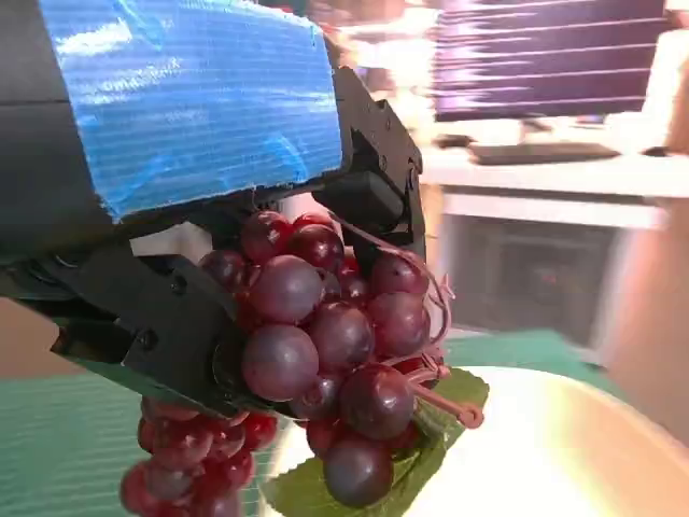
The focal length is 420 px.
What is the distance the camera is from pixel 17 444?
1.082ft

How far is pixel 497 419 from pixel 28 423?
384mm

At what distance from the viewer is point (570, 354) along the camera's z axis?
1.385 ft

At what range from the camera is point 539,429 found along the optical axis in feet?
1.011

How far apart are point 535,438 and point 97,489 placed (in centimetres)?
31.3

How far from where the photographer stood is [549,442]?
302mm

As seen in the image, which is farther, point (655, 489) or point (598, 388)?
point (598, 388)

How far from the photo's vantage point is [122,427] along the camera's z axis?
0.347 m

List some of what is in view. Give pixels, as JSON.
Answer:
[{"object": "green leaf", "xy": [407, 488]}]

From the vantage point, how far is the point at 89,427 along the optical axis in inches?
13.67

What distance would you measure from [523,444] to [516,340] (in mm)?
156

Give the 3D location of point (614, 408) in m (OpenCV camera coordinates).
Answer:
(0.178, 0.097, 0.274)

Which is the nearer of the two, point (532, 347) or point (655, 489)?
point (655, 489)

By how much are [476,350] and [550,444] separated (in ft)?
0.443

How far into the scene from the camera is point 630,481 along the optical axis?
0.828 feet

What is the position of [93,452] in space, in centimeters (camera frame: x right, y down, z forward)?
(-19.2, 14.7, 32.1)

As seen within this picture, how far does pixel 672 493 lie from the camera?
0.231 meters
